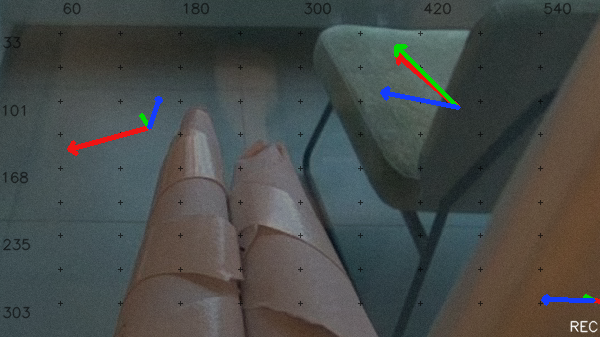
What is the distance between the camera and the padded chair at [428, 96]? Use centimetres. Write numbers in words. eighty-one centimetres
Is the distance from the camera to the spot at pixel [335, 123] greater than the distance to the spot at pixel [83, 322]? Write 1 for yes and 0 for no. 0
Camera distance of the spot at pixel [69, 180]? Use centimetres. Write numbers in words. eighty centimetres
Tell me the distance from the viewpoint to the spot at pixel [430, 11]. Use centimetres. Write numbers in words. seventy-five centimetres
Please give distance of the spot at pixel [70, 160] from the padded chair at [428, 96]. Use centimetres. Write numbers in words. forty centimetres
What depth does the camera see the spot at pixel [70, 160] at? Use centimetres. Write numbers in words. seventy-eight centimetres
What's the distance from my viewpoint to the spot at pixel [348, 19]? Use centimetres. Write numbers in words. seventy-four centimetres
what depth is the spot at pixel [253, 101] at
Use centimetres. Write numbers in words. seventy-eight centimetres
